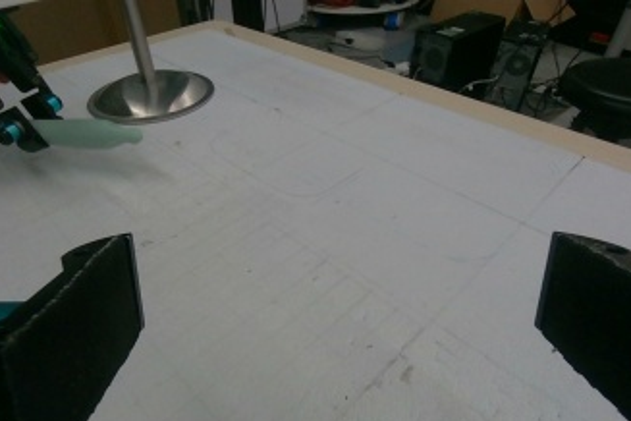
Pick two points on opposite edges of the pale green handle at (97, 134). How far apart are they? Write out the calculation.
Actual size ≈ 8.6 cm
Endpoints: (41, 134), (141, 134)
Size in pixels = 141 − 41 = 100 px
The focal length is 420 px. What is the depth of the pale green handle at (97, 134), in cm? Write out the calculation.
Distance = focal length × actual size / size in pixels = 420 × 8.6 / 100 = 36.1 cm
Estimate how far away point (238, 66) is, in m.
0.56
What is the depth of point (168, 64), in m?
0.58
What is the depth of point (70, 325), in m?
0.07
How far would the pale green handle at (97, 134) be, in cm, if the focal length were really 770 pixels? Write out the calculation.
Distance = focal length × actual size / size in pixels = 770 × 8.6 / 100 = 66.2 cm
